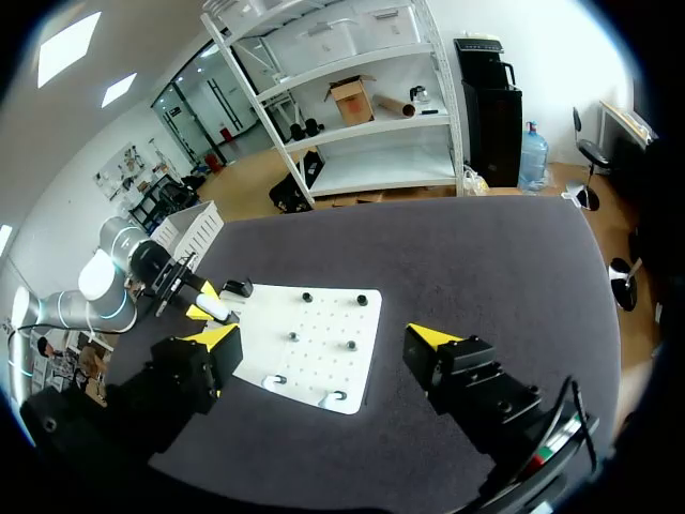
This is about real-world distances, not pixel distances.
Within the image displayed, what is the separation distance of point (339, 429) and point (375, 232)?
293 mm

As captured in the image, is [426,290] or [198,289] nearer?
[426,290]

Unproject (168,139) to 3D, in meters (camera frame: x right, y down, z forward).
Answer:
(-3.304, -2.263, 3.371)

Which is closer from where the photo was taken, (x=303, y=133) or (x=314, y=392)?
(x=314, y=392)

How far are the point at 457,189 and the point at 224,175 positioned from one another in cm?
383.2

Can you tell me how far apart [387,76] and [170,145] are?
4418 millimetres

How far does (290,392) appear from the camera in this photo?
0.774ft

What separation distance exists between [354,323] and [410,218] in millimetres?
196

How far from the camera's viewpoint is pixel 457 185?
4.059 ft

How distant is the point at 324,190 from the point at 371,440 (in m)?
1.620

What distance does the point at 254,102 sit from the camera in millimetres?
1169

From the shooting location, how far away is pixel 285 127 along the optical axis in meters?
3.246

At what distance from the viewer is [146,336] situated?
41.5cm

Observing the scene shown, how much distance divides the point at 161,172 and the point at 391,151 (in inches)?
169.23

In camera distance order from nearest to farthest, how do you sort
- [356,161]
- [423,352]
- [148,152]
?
[423,352]
[356,161]
[148,152]

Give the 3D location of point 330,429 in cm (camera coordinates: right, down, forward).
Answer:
(0.1, 20.2, 19.5)

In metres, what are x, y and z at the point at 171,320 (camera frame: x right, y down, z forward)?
(-0.367, 0.166, 0.416)

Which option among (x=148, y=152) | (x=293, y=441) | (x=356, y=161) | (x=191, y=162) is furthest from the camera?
(x=191, y=162)

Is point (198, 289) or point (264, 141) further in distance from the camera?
point (264, 141)

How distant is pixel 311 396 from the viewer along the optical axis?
0.225 metres

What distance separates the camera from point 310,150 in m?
2.220

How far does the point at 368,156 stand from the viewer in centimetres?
174.5

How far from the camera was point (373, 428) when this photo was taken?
182 millimetres
